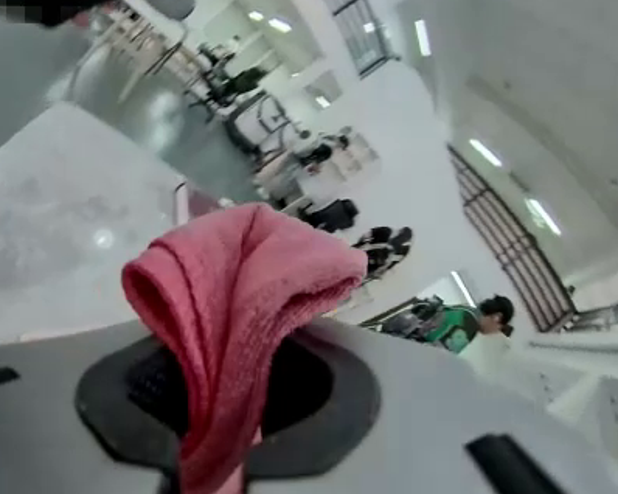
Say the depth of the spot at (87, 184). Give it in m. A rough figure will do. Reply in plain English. Looking through the camera, the spot at (87, 184) is about 0.29 m away.
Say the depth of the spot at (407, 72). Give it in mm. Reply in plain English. The spot at (407, 72) sits 3695 mm from the camera.
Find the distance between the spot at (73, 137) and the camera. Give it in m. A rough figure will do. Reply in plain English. The distance between the lens and the spot at (73, 137) is 0.28 m.
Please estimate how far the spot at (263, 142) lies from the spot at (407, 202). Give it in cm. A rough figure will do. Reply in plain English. The segment joining the spot at (263, 142) and the spot at (407, 202) has a length of 269 cm.
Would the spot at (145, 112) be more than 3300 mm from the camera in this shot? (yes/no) no
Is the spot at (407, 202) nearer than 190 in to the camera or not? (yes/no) yes
